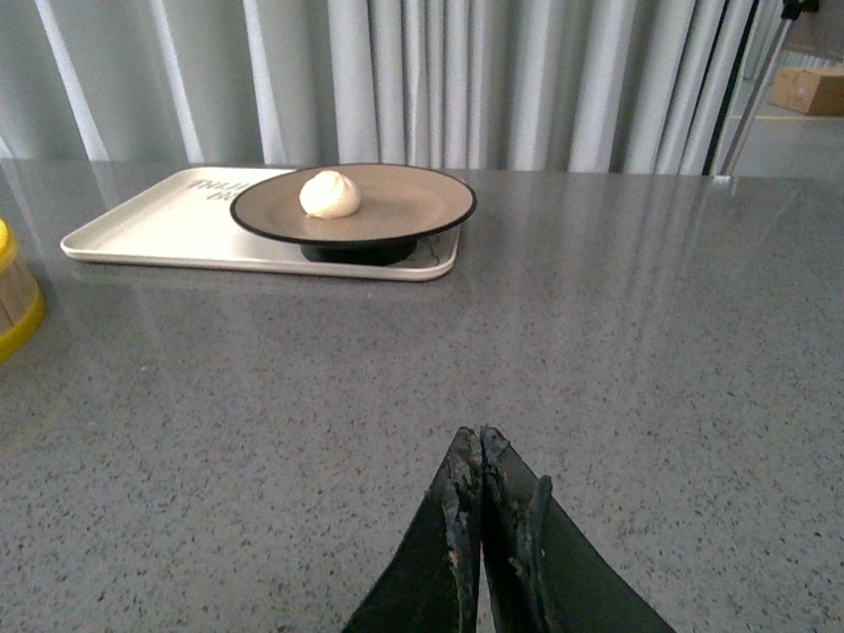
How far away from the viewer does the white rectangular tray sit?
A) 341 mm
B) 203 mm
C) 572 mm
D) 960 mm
C
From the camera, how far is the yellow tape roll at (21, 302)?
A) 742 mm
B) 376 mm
B
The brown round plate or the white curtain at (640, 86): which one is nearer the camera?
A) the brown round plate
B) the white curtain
A
